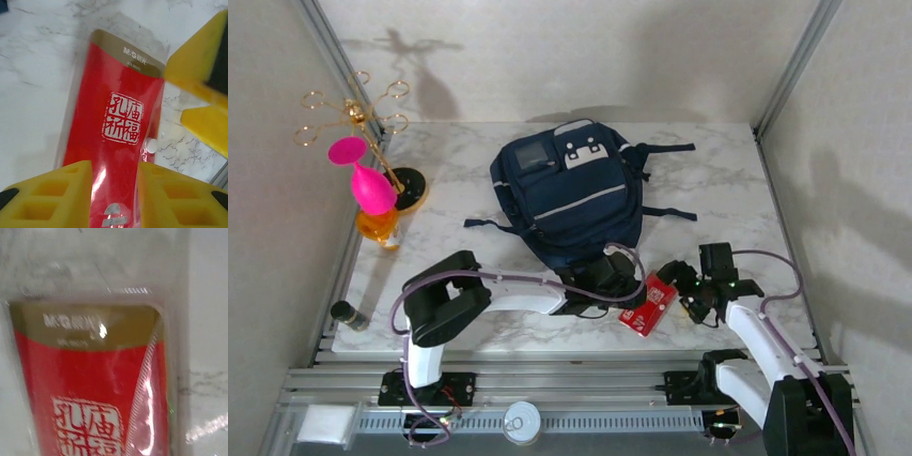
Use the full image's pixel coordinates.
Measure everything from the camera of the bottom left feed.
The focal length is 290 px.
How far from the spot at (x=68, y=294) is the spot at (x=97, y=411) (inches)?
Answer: ~2.0 in
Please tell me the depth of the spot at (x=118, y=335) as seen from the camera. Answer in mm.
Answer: About 108 mm from the camera.
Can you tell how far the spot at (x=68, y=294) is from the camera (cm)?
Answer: I'd say 12.2 cm.
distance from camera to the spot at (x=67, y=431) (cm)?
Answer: 14.0 cm, roughly.
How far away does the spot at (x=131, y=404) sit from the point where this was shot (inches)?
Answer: The depth is 4.6 in.
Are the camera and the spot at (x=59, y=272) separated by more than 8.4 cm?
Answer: Yes
